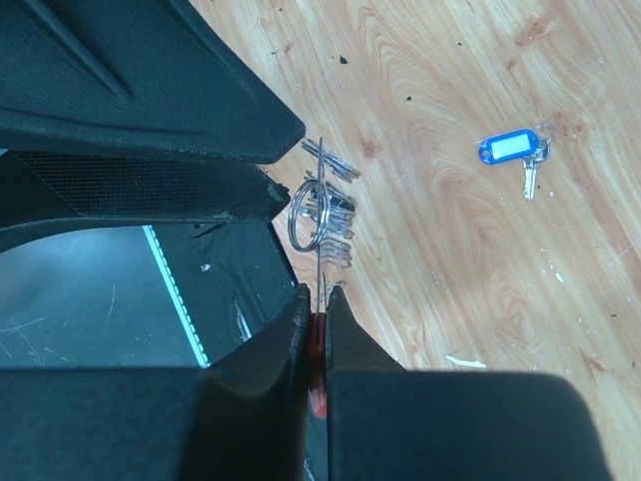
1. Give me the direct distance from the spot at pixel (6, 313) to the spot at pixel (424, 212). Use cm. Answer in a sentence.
The spot at pixel (6, 313) and the spot at pixel (424, 212) are 49 centimetres apart.
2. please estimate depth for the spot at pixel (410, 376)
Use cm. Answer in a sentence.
Seen from the camera, the spot at pixel (410, 376) lies at a depth of 3 centimetres.
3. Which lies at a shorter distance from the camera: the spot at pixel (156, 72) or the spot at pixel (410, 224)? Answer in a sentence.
Comparing the spot at pixel (156, 72) with the spot at pixel (410, 224), the nearer to the camera is the spot at pixel (156, 72).
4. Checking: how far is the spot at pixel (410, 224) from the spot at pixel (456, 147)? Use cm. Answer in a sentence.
The segment joining the spot at pixel (410, 224) and the spot at pixel (456, 147) has a length of 8 centimetres.
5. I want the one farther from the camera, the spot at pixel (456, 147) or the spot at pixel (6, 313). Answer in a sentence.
Out of the spot at pixel (456, 147) and the spot at pixel (6, 313), the one further from the camera is the spot at pixel (6, 313).
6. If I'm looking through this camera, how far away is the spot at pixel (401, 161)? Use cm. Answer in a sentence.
In camera coordinates, the spot at pixel (401, 161) has a depth of 39 centimetres.
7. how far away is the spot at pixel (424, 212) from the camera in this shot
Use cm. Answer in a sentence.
From the lens, the spot at pixel (424, 212) is about 38 centimetres away.
